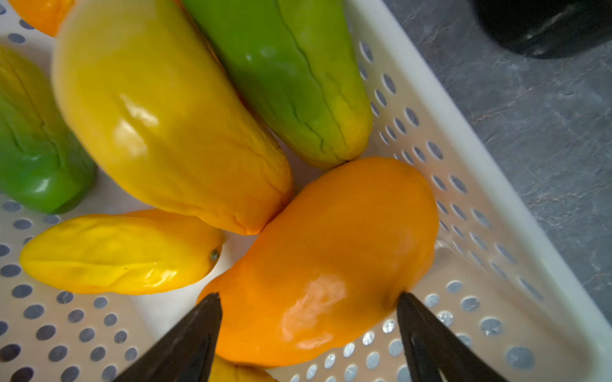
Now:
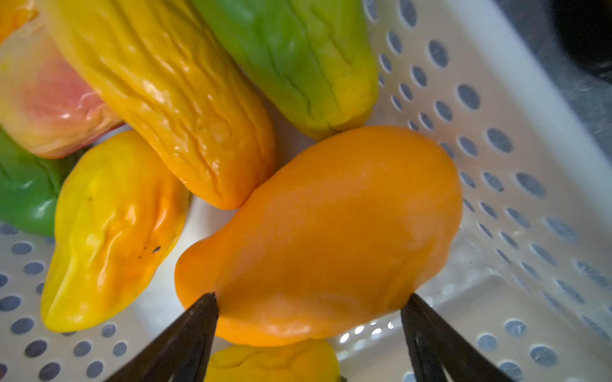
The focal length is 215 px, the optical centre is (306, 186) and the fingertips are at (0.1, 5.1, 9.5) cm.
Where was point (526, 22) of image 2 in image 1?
[453, 10]
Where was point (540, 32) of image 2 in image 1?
[465, 16]
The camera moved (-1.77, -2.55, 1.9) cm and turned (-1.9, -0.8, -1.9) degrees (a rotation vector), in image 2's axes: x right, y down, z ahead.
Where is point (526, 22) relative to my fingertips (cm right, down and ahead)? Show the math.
Match in image 1: (453, 10)
Lens distortion: small
Without the rotation = (453, 10) rotated by (1.9, 0.8, 1.9) degrees = (468, 1)
Disparity in x = 468 - 526 = -58 px
Pixels from centre = 468 - 306 = 162 px
Depth = (focal length * move right - pixels from centre * move ahead) / disparity = (215 * (-1.77) - 162 * 1.9) / (-58) = (-380.55 - 307.8) / (-58) = -688.35 / (-58) = 11.9 cm
Right of the camera ~ 12.3 cm
Down from the camera ~ -8.5 cm
Offset = (right, down, depth) - fingertips = (12.3, -8.5, 11.9) - (0.1, 5.1, 9.5) = (12.2, -13.6, 2.4) cm
Between the fingers? no
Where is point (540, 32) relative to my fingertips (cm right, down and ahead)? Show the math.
Match in image 1: (465, 16)
Lens distortion: small
Without the rotation = (465, 16) rotated by (1.9, 0.8, 1.9) degrees = (480, 8)
Disparity in x = 480 - 540 = -60 px
Pixels from centre = 480 - 306 = 174 px
Depth = (focal length * move right - pixels from centre * move ahead) / disparity = (215 * (-1.77) - 174 * 1.9) / (-60) = (-380.55 - 330.6) / (-60) = -711.15 / (-60) = 11.9 cm
Right of the camera ~ 13.0 cm
Down from the camera ~ -8.0 cm
Offset = (right, down, depth) - fingertips = (13.0, -8.0, 11.9) - (0.1, 5.1, 9.5) = (12.9, -13.1, 2.4) cm
Between the fingers? no
